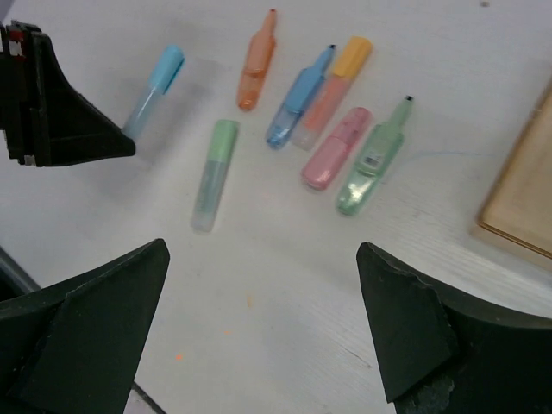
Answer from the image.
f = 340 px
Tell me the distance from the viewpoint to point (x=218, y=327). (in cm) 33.4 cm
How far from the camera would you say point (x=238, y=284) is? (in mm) 334 mm
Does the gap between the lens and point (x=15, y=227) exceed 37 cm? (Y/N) Y
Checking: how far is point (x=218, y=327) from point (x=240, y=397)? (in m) 0.067 m
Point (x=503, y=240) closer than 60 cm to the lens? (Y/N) Y
